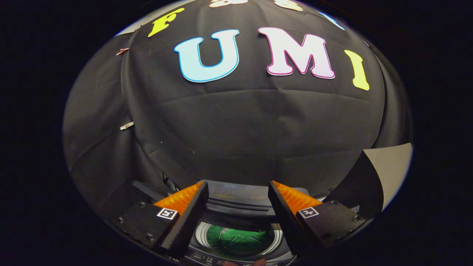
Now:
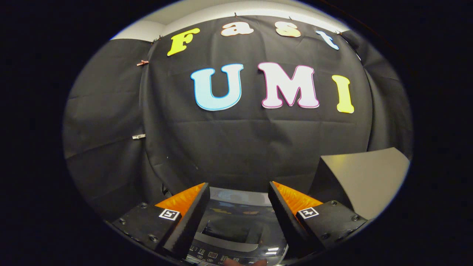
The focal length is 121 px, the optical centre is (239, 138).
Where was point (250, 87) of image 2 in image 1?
[249, 52]
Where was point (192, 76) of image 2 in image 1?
[176, 48]
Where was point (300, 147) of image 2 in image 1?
[314, 124]
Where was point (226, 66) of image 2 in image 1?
[217, 33]
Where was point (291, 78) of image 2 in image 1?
[301, 44]
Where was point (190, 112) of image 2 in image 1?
[178, 88]
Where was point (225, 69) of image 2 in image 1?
[217, 35]
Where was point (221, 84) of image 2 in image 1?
[212, 52]
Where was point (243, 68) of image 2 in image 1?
[239, 32]
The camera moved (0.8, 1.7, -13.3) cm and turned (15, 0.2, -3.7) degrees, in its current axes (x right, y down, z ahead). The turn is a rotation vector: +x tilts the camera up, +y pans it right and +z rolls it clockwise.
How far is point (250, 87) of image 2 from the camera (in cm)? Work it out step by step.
Match in image 1: (249, 52)
Lens distortion: too large to triangulate
Estimated depth ≈ 61.0 cm
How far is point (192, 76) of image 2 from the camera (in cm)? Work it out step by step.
Match in image 1: (176, 48)
Lens distortion: too large to triangulate
Estimated depth ≈ 62.8 cm
